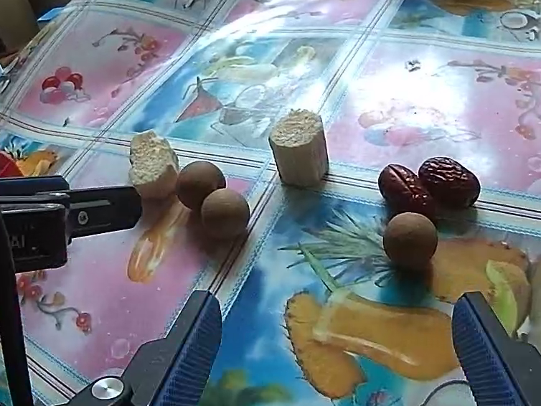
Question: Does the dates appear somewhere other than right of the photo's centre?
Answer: no

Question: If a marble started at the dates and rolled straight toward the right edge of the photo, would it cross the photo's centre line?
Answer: no

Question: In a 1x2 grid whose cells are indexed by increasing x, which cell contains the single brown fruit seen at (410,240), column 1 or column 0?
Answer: column 1

